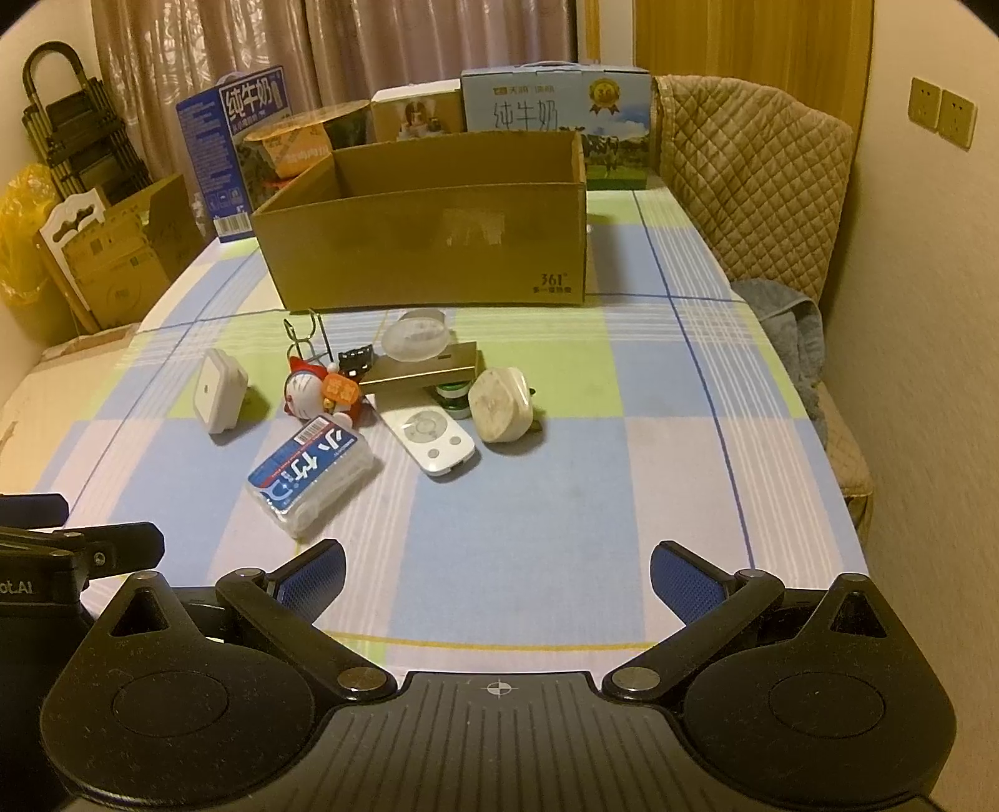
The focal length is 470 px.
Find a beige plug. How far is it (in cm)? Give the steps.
Pixel: (501, 405)
Opposite edges: (497, 367), (504, 443)
Span in pixels = sqrt((504 - 497)^2 + (443 - 367)^2) = 76 px
Physical span ≈ 5.2 cm
Distance = focal length * physical span / span in pixels = 470 * 5.2 / 76 = 32.2 cm
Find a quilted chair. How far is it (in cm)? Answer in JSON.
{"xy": [756, 187], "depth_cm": 66.8}
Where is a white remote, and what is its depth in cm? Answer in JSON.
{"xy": [431, 440], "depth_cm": 32.5}
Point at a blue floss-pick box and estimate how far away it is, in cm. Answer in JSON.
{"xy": [310, 474], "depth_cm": 29.0}
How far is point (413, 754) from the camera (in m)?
0.043
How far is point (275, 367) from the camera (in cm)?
42.3
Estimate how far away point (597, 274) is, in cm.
48.1
